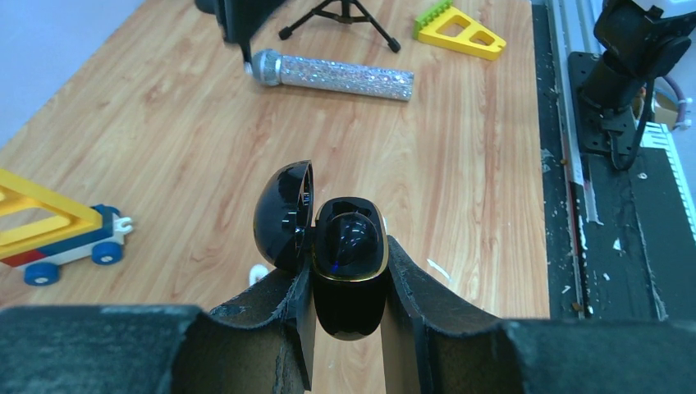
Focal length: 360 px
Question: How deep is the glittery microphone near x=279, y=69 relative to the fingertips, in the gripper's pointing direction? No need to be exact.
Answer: 37 cm

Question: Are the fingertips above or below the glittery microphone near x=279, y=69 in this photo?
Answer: below

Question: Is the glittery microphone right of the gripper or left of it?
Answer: left

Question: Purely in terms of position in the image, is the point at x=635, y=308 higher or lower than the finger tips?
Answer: lower

